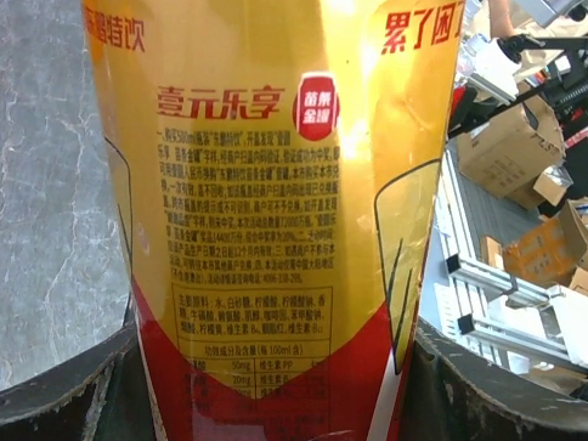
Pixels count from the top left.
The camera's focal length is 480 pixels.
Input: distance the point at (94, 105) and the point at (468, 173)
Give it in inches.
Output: 107
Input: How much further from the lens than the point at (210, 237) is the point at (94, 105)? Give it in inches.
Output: 20
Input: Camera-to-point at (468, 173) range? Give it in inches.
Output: 117
